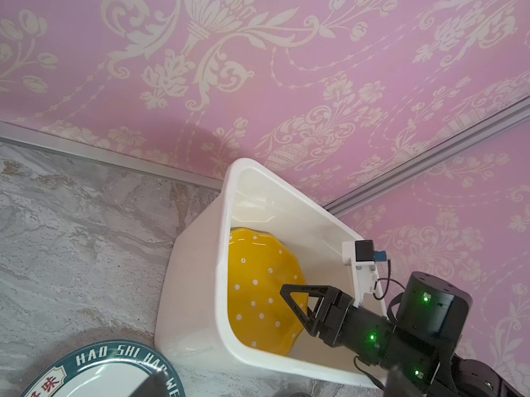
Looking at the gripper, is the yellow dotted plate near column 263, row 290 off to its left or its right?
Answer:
Left
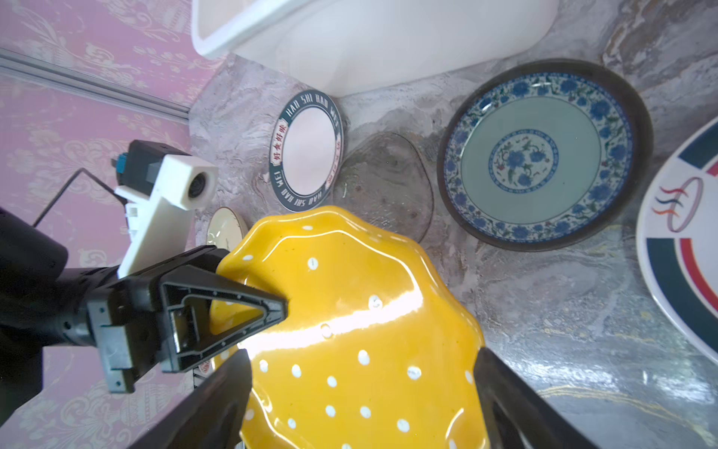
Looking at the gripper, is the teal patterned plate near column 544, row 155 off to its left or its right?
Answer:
Right
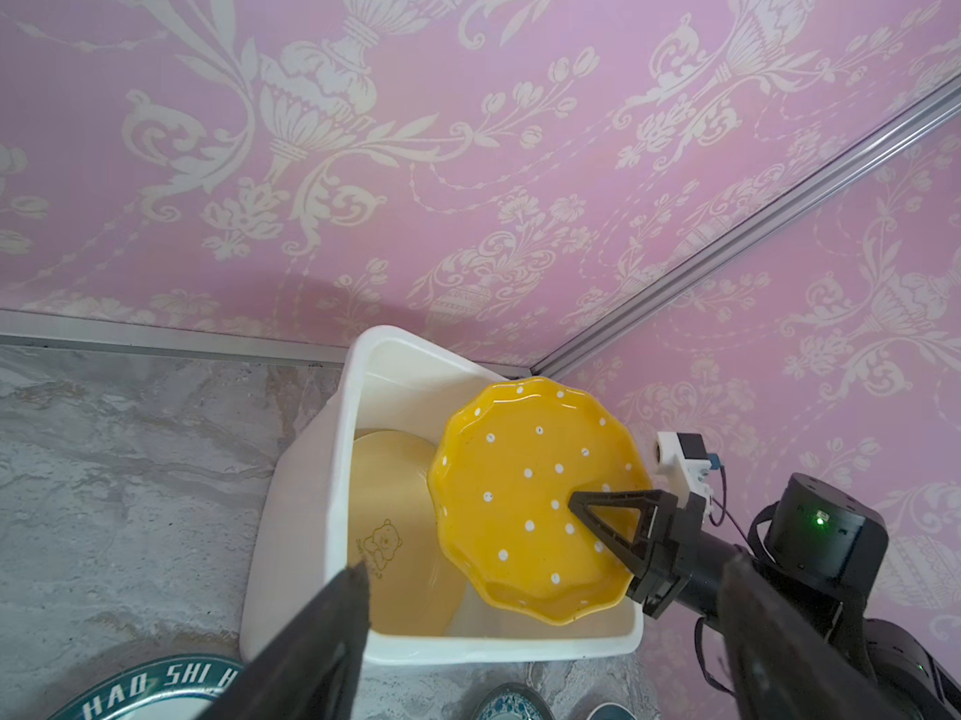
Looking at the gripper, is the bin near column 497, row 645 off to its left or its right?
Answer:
Left
